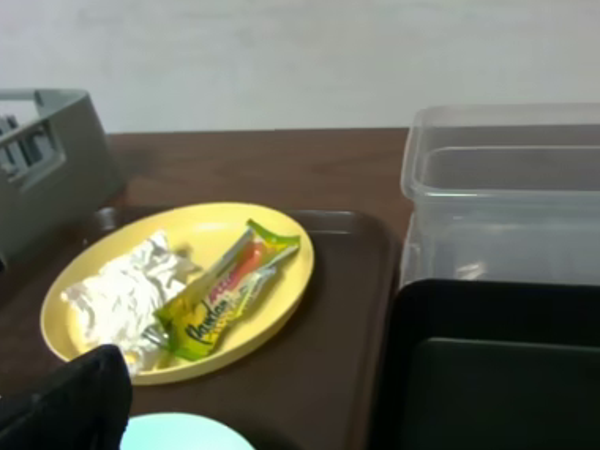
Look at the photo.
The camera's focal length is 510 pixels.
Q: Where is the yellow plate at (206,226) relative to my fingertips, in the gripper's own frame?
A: left by 14.2 cm, down by 12.8 cm and forward by 31.2 cm
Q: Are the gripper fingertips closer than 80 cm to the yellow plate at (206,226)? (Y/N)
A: Y
